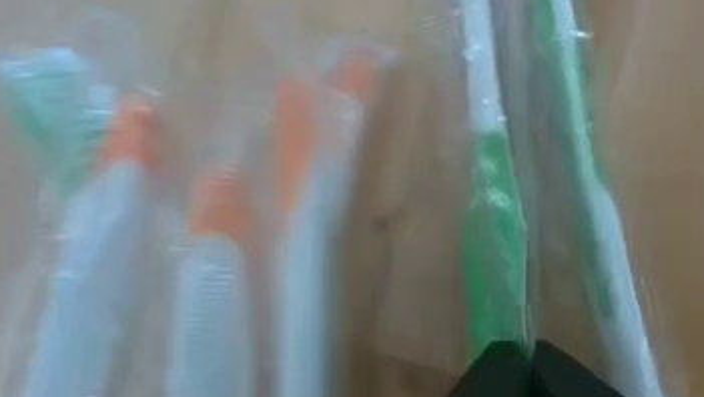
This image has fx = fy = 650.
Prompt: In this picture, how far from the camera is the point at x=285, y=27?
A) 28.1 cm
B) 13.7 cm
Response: B)

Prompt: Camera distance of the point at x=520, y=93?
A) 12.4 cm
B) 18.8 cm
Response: A)

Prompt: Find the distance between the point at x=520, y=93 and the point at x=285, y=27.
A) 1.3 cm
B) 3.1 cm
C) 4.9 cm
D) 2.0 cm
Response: C)

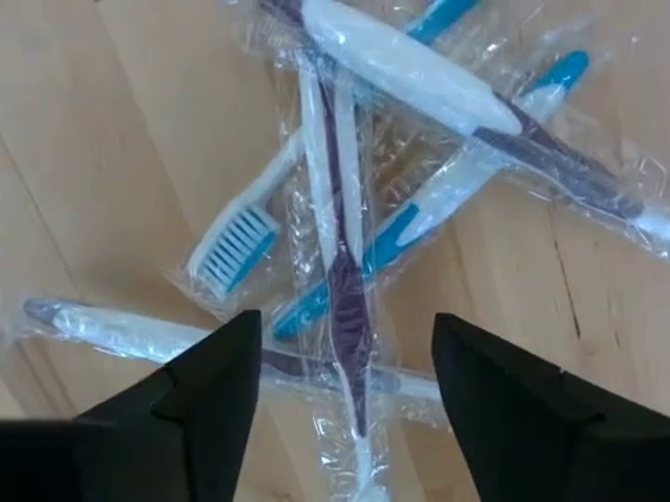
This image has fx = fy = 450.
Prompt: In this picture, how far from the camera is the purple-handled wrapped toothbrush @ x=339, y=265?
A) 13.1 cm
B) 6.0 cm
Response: A)

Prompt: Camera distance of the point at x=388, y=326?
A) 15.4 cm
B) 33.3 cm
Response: A)

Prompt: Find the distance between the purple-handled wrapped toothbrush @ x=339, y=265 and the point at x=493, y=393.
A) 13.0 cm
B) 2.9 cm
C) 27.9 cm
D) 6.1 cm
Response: D)

